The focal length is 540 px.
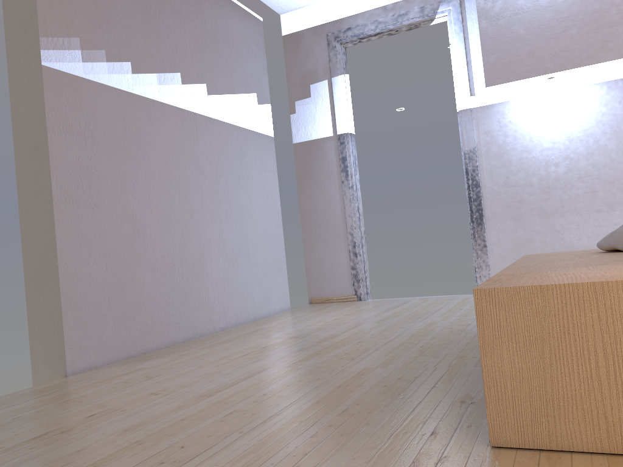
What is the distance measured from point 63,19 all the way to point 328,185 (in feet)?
7.58

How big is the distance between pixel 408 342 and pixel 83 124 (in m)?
1.73

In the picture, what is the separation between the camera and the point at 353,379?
1693mm

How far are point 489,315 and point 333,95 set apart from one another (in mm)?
3433

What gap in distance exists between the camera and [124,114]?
269cm

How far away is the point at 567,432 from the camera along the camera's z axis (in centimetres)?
98

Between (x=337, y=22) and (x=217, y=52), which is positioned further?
(x=337, y=22)

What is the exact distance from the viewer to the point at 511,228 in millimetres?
3689

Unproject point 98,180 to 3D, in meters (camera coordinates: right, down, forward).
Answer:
(-0.98, -0.25, 2.49)

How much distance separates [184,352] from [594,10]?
122 inches

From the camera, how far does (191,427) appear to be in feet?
4.46

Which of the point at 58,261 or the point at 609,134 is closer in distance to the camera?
the point at 58,261

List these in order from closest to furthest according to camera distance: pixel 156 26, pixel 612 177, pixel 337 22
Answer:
pixel 156 26 → pixel 612 177 → pixel 337 22

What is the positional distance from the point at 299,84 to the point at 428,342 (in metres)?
2.79

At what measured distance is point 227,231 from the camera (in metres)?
3.40

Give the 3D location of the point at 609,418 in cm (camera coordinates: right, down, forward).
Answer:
(53, 33, 95)

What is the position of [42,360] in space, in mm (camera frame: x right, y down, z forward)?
(-1140, 538, 2289)

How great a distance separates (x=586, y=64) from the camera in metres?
3.29

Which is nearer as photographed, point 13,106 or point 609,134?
point 13,106

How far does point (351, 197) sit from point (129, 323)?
6.94 ft

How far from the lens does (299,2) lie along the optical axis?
4.25 m

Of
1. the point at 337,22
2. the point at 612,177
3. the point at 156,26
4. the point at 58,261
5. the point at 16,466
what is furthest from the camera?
the point at 337,22

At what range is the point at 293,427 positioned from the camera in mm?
1274
